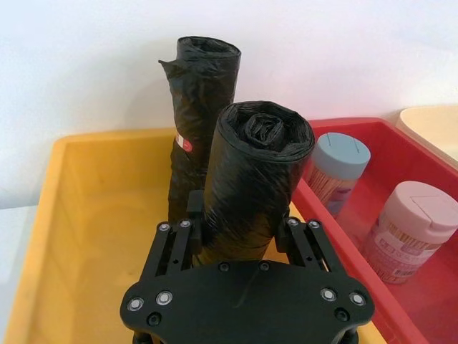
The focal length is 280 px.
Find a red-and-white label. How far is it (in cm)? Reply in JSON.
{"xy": [182, 141], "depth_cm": 22.8}
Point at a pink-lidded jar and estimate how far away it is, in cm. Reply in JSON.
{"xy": [417, 220], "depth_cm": 21.1}
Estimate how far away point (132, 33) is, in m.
0.224
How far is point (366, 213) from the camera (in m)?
0.327
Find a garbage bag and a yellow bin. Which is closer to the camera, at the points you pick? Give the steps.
Garbage bag: at (262, 140), depth ≈ 12.6 cm
Yellow bin: at (102, 207), depth ≈ 28.4 cm
Comparison: 12.6 < 28.4
Answer: garbage bag
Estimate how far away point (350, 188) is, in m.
0.277
